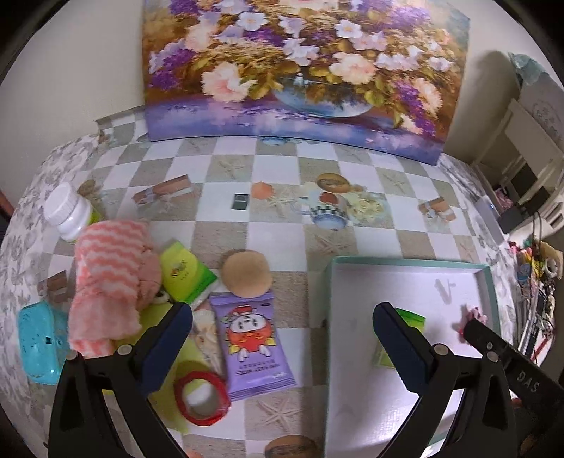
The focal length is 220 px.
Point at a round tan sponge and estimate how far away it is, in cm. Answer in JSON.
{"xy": [247, 273], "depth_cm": 21.1}
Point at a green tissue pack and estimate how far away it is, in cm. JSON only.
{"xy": [185, 271], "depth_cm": 19.6}
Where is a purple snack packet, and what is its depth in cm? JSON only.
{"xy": [252, 344], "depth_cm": 17.8}
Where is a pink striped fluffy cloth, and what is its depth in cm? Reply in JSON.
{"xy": [106, 278], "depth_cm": 12.4}
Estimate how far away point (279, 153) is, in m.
0.321
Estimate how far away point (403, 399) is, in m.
0.164
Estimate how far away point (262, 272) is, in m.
0.213
